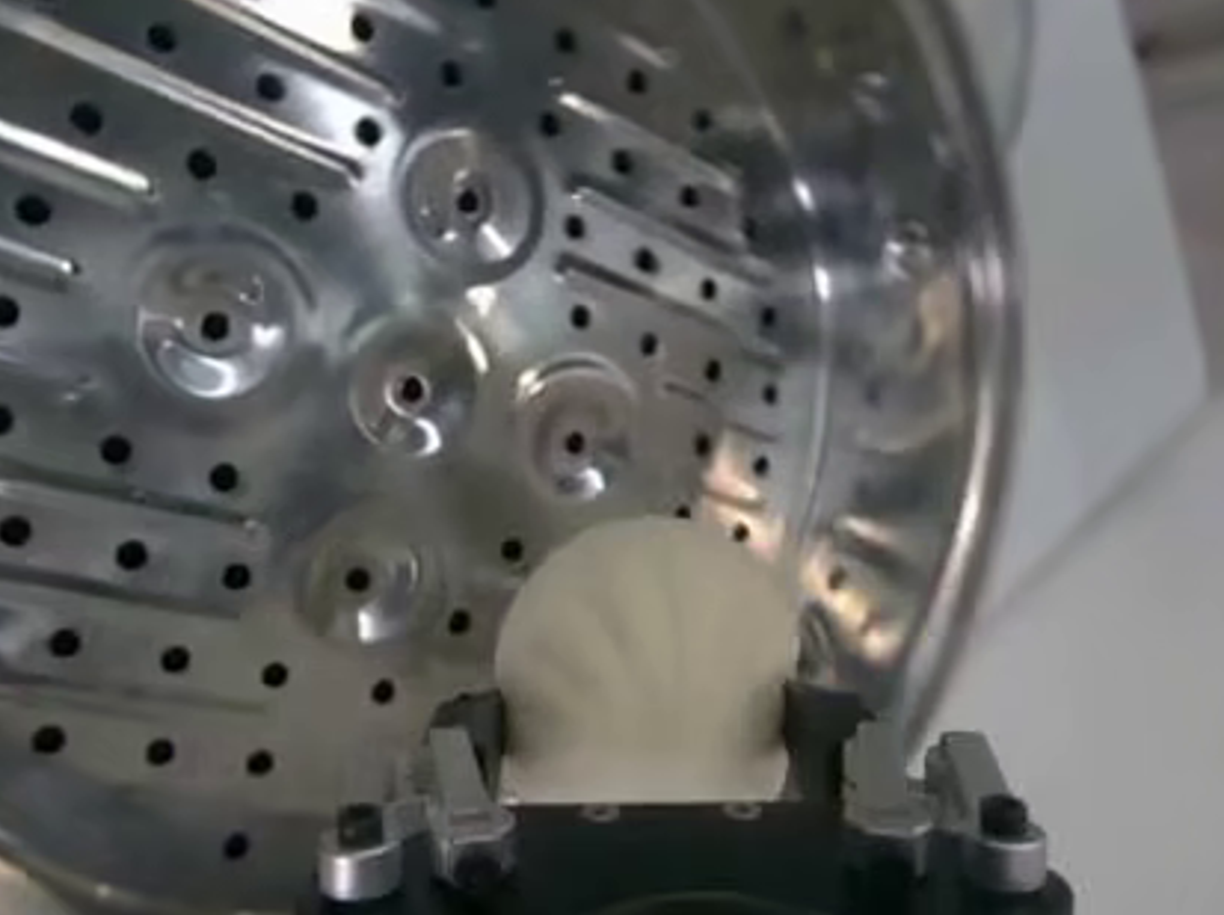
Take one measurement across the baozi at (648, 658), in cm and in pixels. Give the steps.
Actual size ~ 7.1 cm
Edge pixels: (496, 658), (795, 658)
Size in the image = 795 - 496 = 299 px
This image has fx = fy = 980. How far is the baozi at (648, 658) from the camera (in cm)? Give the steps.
Depth = focal length * actual size / size in the image = 980 * 7.1 / 299 = 23.3 cm
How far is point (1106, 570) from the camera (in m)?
0.605
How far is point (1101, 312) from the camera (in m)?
0.624
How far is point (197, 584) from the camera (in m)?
0.236
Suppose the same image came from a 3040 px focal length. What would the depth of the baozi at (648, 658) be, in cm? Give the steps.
Depth = focal length * actual size / size in the image = 3040 * 7.1 / 299 = 72.2 cm
